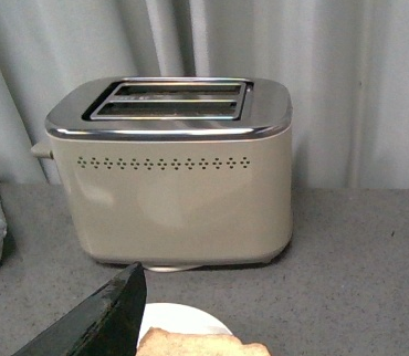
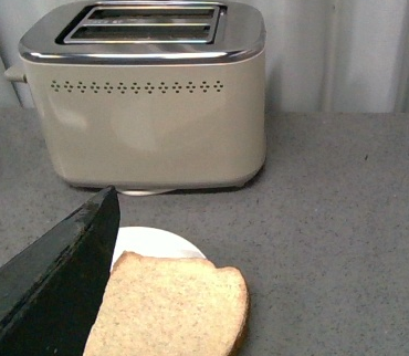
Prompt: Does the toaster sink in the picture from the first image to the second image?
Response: no

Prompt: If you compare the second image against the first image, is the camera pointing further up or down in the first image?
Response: up

